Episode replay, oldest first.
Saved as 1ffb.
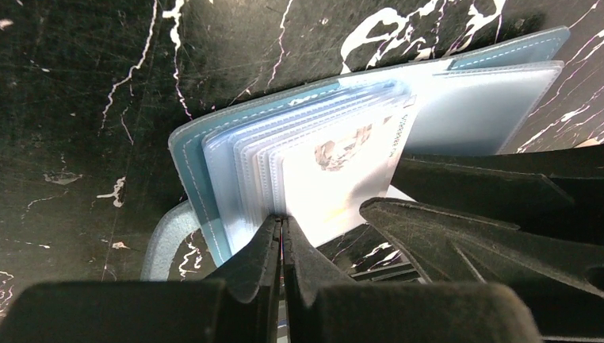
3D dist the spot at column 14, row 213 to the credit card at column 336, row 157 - 10.8 centimeters
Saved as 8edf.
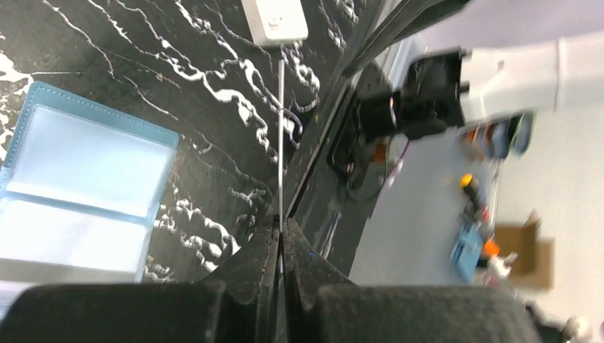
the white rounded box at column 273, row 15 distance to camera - 36.9 centimeters
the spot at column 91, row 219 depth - 22.8 centimeters
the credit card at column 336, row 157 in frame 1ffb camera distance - 12.8 centimeters
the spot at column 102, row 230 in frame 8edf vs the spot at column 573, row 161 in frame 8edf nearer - the spot at column 102, row 230 in frame 8edf
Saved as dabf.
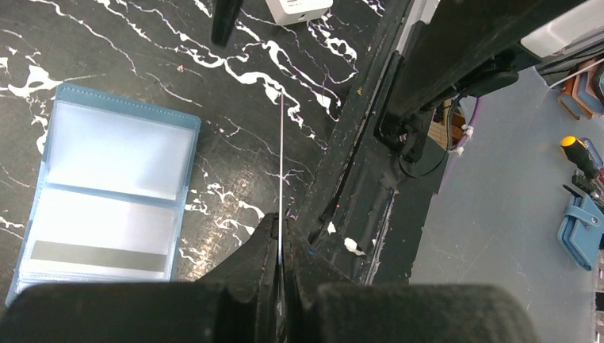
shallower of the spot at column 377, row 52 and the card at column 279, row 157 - the card at column 279, row 157
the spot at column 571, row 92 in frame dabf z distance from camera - 62.7 centimeters
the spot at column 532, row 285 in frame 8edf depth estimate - 195.1 centimeters
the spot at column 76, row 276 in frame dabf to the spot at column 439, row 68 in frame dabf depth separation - 9.3 centimeters
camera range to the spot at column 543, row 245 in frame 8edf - 201.7 centimeters
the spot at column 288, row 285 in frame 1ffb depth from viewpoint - 7.3 centimeters
